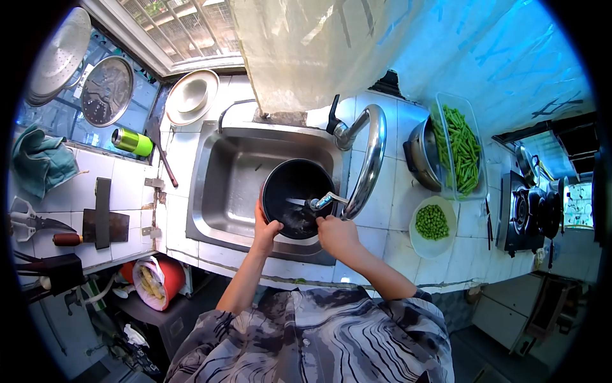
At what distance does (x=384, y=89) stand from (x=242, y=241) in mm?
700

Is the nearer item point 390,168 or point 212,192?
point 390,168

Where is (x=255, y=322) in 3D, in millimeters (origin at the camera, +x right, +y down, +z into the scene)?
(-93, 215, 280)

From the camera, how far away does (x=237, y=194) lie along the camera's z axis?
793 mm

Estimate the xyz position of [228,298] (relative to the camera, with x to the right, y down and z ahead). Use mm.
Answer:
(-178, 221, 363)

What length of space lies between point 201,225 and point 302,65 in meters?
0.55

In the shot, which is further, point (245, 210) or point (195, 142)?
point (245, 210)

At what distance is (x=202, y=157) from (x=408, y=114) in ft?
2.41

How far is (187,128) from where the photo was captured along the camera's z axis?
574 mm

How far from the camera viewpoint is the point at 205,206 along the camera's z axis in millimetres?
613

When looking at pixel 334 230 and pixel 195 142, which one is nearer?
pixel 334 230

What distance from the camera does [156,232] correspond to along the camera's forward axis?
567mm

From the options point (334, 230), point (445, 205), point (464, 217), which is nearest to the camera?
point (334, 230)

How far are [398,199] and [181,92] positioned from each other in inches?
32.26

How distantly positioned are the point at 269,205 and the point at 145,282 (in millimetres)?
717

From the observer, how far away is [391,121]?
593 millimetres

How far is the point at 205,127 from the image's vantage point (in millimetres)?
575

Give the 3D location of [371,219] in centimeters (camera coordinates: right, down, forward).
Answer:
(19.6, 7.1, 59.6)

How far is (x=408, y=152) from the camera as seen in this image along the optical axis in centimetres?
46.1

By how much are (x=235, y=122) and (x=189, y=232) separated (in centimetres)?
39.7

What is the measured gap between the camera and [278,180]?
1.889 ft

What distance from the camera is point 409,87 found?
456 mm

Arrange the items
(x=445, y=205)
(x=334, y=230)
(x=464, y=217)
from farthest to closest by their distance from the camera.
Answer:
1. (x=464, y=217)
2. (x=445, y=205)
3. (x=334, y=230)
